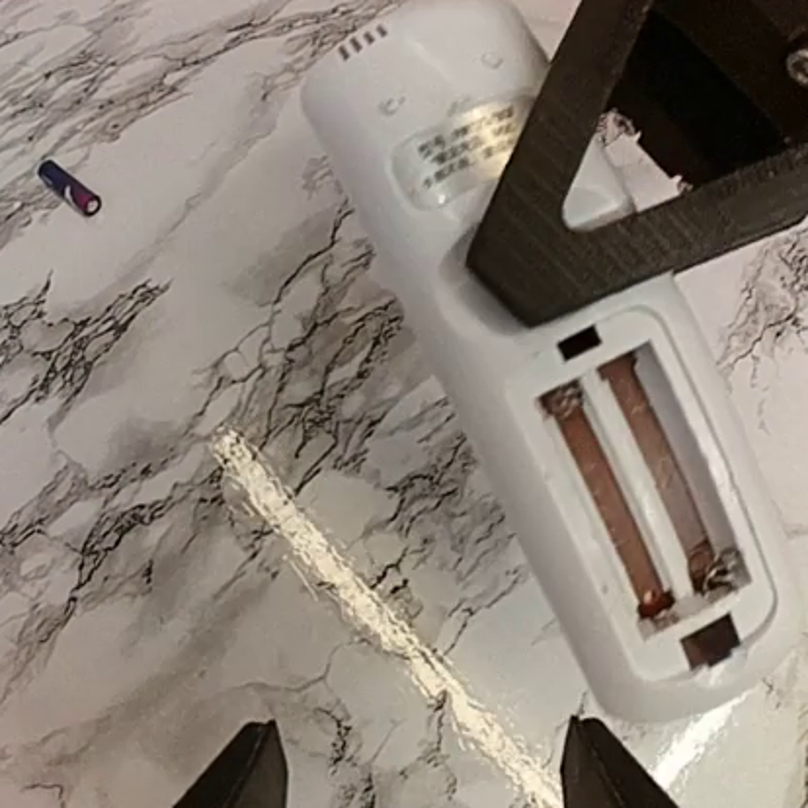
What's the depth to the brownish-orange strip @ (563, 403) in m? It's 0.103m away.
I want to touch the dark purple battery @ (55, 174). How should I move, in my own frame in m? 0.170m left, 0.081m up and 0.219m forward, gripper frame.
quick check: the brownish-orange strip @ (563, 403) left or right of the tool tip The brownish-orange strip @ (563, 403)? right.
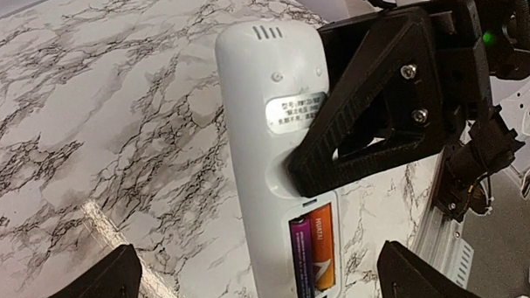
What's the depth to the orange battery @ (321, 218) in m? It's 0.111m away.
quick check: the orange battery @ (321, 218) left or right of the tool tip The orange battery @ (321, 218)? right.
